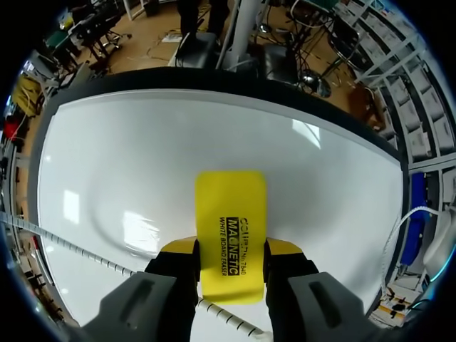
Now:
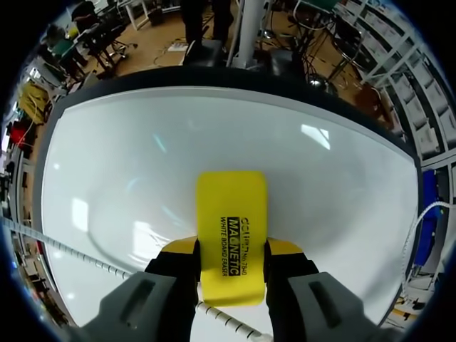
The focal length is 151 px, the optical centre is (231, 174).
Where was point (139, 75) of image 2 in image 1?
[134, 73]
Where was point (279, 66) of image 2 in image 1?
[272, 62]
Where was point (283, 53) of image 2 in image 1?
[277, 48]
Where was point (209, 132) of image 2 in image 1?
[202, 132]
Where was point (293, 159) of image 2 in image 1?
[281, 158]
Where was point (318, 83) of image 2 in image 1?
[311, 79]
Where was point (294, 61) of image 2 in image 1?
[288, 58]
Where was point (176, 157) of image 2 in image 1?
[171, 156]
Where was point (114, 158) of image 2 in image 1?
[111, 157]
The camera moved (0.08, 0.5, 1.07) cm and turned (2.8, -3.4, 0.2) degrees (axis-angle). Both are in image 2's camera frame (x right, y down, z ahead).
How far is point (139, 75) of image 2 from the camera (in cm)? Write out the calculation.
Match in image 1: (134, 73)
Lens distortion: too large to triangulate
Depth by eye: about 15.3 cm
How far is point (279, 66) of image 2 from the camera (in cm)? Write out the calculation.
Match in image 1: (272, 62)
Lens distortion: too large to triangulate
Depth by eye: about 70.7 cm
